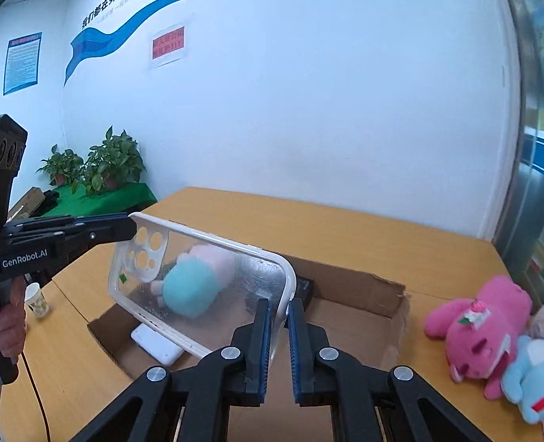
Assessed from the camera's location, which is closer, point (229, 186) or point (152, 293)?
point (152, 293)

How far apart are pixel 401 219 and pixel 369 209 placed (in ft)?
0.42

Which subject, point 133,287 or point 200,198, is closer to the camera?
point 133,287

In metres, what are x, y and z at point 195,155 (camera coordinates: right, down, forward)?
(-0.345, -0.303, 1.044)

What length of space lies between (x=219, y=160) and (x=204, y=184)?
0.16 meters

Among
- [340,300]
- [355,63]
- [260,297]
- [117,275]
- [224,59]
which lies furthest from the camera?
[224,59]

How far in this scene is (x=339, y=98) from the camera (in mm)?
706

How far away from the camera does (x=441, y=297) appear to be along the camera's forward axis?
432 millimetres

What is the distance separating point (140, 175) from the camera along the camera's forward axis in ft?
3.91

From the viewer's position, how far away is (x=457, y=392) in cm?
23.0

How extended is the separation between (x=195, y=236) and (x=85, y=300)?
529 mm

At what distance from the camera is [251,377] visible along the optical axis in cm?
6.4

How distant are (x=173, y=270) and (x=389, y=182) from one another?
2.549 feet

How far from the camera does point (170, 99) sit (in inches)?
38.20

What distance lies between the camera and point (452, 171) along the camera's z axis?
630mm

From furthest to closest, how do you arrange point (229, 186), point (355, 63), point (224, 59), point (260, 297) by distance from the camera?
point (229, 186) > point (224, 59) > point (355, 63) > point (260, 297)

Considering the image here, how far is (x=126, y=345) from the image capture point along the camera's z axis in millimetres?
341

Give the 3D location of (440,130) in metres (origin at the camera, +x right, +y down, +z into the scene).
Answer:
(0.527, -0.301, 0.599)

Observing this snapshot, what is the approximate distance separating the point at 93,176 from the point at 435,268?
146.8 centimetres

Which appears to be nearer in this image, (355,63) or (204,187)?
(355,63)

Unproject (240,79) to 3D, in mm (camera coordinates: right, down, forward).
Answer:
(-121, -538, 810)

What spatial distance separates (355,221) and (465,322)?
534 mm

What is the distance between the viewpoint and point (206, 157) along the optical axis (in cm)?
102.5
